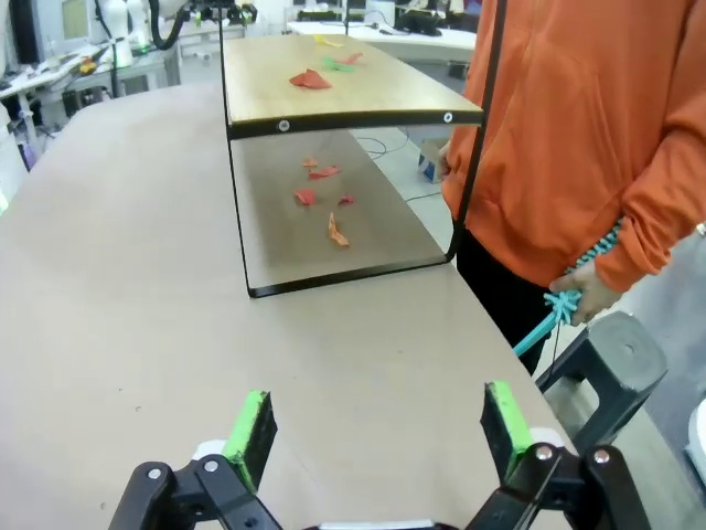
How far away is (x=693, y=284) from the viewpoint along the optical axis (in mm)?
1748

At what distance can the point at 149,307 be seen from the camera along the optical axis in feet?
1.093

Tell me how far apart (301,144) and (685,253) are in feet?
8.882

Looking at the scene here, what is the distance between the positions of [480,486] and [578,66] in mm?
476

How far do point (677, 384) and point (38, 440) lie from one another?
1.974 metres

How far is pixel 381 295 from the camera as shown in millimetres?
361

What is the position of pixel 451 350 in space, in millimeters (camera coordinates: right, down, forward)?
(83, 62, 318)

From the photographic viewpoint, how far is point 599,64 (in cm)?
37.2

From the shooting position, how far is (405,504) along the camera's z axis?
223 mm

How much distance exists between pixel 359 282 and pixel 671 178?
1.342 ft

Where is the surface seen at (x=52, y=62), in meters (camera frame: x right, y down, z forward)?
(-1.990, -1.416, 1.825)

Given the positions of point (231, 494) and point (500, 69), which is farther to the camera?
point (500, 69)

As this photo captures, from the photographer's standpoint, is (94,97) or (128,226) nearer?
(128,226)

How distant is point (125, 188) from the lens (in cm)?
49.0

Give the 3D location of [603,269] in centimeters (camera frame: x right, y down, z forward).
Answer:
(35.3, -0.7, 47.7)

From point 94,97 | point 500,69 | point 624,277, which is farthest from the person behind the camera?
point 94,97

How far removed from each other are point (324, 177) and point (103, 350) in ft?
1.150

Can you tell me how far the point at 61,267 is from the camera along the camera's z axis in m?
0.365

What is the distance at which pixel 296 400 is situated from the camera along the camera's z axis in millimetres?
277

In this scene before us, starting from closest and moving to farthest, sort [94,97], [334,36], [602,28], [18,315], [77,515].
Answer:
[77,515], [18,315], [602,28], [334,36], [94,97]

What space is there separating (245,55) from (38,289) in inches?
14.22

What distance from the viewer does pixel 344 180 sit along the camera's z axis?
1.697 ft

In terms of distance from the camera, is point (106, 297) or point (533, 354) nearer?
point (106, 297)
